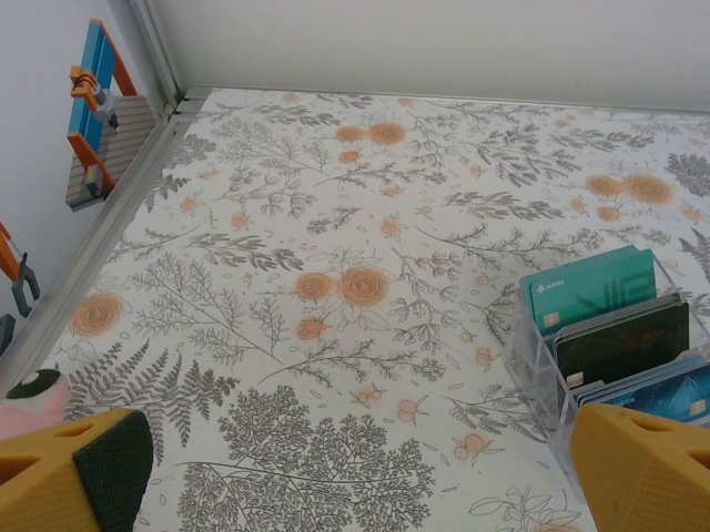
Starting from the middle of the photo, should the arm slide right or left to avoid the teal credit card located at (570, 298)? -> left
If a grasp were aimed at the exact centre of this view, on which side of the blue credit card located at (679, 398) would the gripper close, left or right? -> left
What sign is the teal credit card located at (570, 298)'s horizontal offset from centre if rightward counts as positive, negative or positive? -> positive
